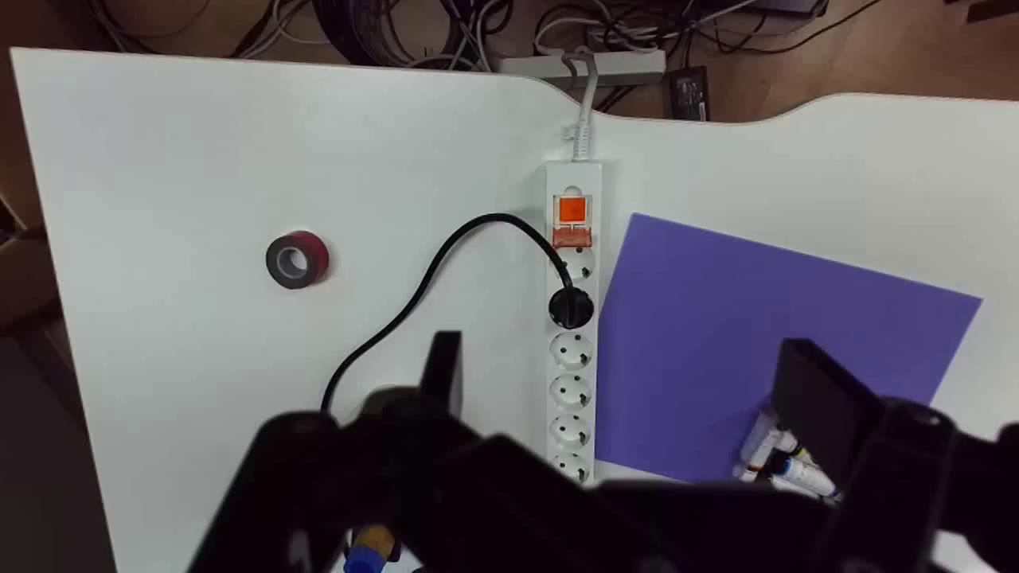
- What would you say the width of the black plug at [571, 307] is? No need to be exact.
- 38 millimeters
